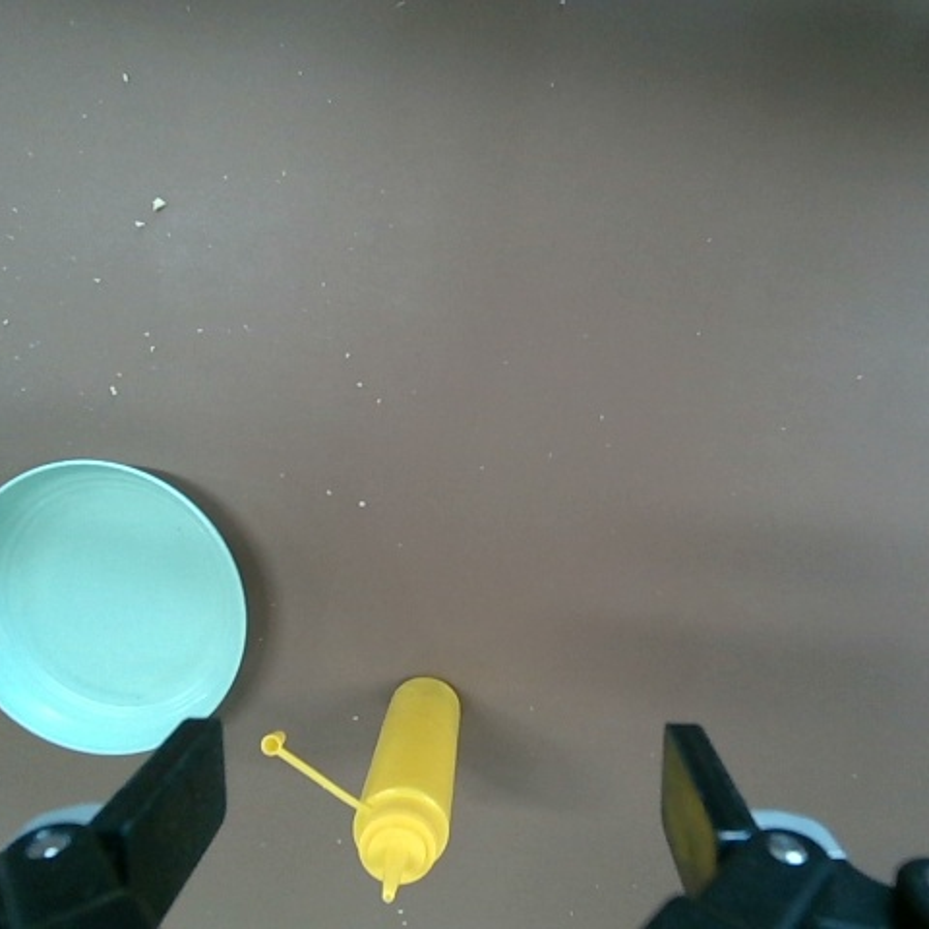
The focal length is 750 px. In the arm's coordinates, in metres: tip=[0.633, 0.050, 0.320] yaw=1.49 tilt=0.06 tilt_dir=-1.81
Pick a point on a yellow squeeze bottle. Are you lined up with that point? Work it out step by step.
Yellow squeeze bottle: pixel (403, 813)
Going straight down, the gripper lands at: (510, 507)
Offset right in the picture ≈ -0.048 m
Offset up in the picture ≈ -0.128 m
Picture right, in the arm's axes = (cos(yaw), sin(yaw)) = (cos(1.49), sin(1.49)) = (0.081, 0.997)
Picture up, in the arm's axes = (-sin(yaw), cos(yaw)) = (-0.997, 0.081)
Move = offset right × picture right + offset up × picture up = -0.048 × (0.081, 0.997) + (-0.128) × (-0.997, 0.081) = (0.124, -0.058) m
Goal = tip + move = (0.633, 0.050) + (0.124, -0.058) = (0.757, -0.008) m
Distance to move = √(0.124² + (-0.058)²) = 0.137 m
Lined up (within 0.02 m)? 0.137 ≥ 0.02, so no
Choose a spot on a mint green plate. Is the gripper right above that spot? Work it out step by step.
Mint green plate: pixel (97, 600)
Going straight down, the gripper lands at: (510, 507)
Offset right in the picture ≈ -0.281 m
Offset up in the picture ≈ -0.063 m
Picture right, in the arm's axes = (cos(yaw), sin(yaw)) = (cos(1.49), sin(1.49)) = (0.081, 0.997)
Picture up, in the arm's axes = (-sin(yaw), cos(yaw)) = (-0.997, 0.081)
Move = offset right × picture right + offset up × picture up = -0.281 × (0.081, 0.997) + (-0.063) × (-0.997, 0.081) = (0.040, -0.285) m
Goal = tip + move = (0.633, 0.050) + (0.040, -0.285) = (0.673, -0.235) m
Distance to move = √(0.040² + (-0.285)²) = 0.288 m
Lined up (within 0.02 m)? 0.288 ≥ 0.02, so no
